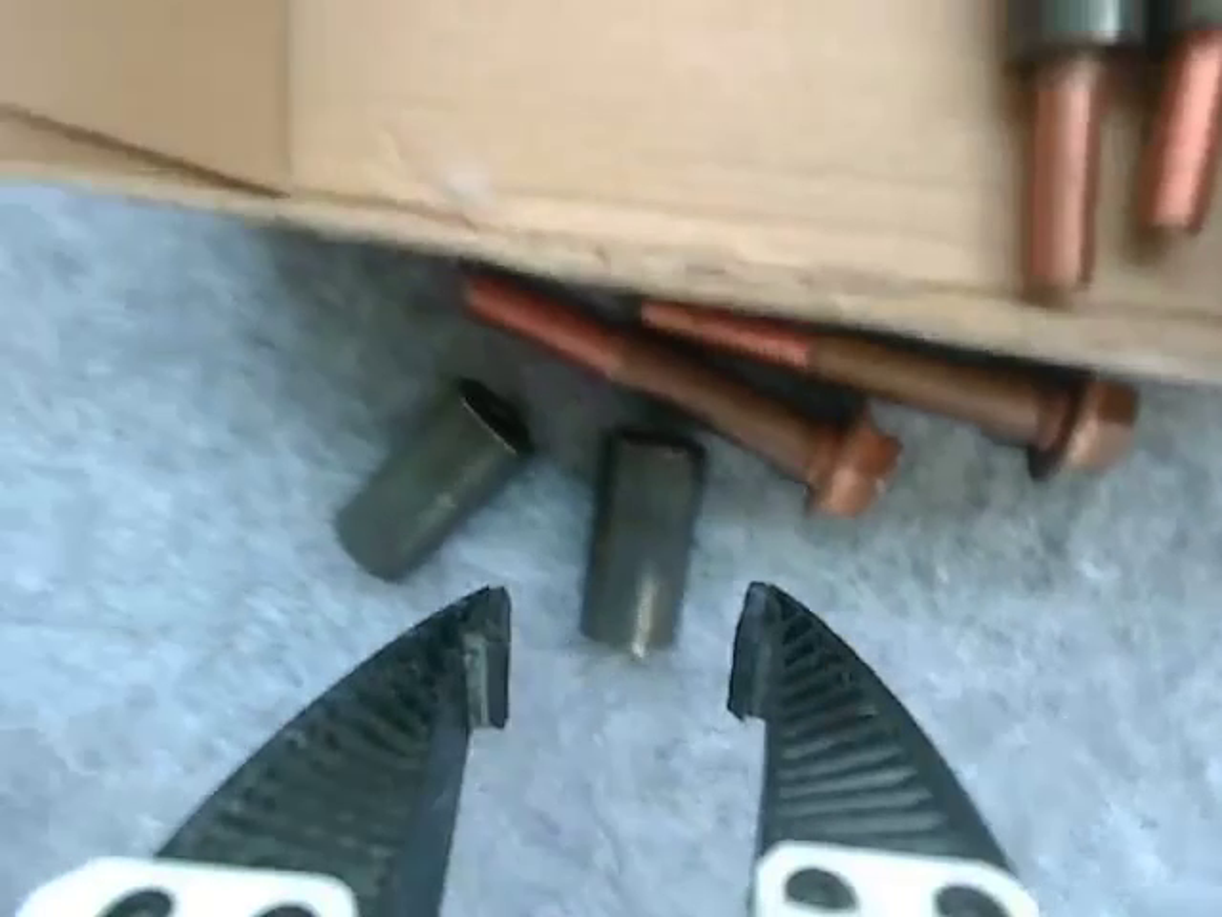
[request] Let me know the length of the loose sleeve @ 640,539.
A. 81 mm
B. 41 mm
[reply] B
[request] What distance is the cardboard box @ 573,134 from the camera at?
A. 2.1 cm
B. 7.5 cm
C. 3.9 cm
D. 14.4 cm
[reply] D
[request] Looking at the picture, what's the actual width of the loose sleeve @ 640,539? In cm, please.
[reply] 1.8 cm.
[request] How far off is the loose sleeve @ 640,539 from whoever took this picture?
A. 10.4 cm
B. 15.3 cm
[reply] B
